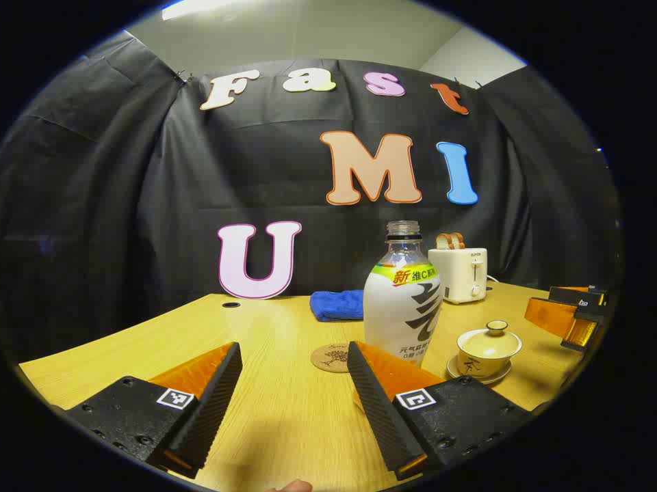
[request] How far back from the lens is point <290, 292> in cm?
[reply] 69.9
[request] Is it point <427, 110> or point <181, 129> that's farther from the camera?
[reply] point <427, 110>
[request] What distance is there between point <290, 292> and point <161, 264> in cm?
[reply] 46.7
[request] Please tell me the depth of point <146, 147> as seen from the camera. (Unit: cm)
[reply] 52.9
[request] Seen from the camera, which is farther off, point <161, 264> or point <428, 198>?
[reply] point <428, 198>
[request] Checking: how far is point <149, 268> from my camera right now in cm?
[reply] 56.4
